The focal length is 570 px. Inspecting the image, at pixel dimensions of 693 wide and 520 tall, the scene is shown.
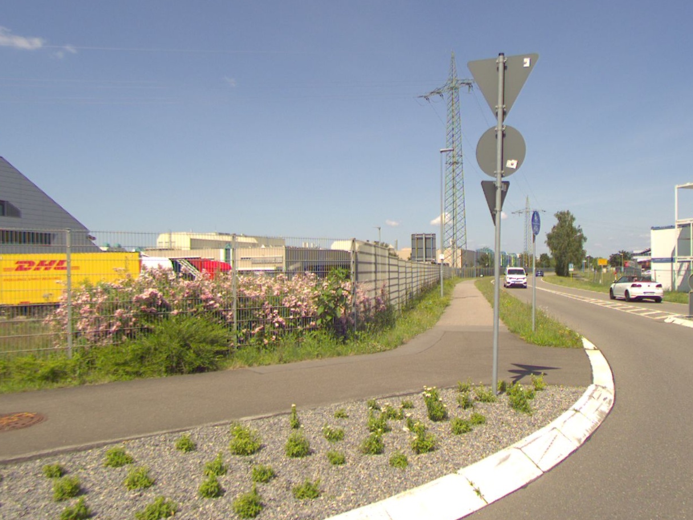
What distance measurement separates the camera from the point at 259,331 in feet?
32.5

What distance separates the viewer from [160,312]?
9.00 m

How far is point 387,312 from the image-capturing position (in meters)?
14.6

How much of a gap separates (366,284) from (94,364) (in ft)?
19.3

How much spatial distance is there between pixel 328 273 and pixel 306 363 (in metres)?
2.38

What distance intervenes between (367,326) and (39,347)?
616 cm

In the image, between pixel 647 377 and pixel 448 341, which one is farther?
pixel 448 341

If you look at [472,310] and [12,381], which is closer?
[12,381]

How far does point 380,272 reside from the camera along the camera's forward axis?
1451 centimetres

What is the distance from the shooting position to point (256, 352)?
9.28 metres

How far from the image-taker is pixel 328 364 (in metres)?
8.80

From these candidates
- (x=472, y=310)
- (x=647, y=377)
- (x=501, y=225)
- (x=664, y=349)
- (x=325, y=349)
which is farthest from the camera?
(x=472, y=310)

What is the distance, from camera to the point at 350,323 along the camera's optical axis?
435 inches

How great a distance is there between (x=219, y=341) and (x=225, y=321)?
32.8 inches

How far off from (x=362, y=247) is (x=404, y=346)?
224 centimetres

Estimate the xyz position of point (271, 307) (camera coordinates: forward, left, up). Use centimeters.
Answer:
(1044, 137, -84)

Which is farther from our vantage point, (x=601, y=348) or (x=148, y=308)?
(x=601, y=348)

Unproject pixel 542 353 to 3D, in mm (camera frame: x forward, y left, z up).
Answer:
(10130, -3571, -1640)

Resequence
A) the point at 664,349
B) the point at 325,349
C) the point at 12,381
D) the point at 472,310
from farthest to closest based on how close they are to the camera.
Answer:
the point at 472,310 > the point at 664,349 > the point at 325,349 > the point at 12,381

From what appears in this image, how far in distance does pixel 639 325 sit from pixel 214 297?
1193cm

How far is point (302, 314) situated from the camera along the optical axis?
10397mm

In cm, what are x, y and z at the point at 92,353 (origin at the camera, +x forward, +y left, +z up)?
(835, 369, -130)

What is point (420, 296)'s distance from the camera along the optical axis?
26.6m
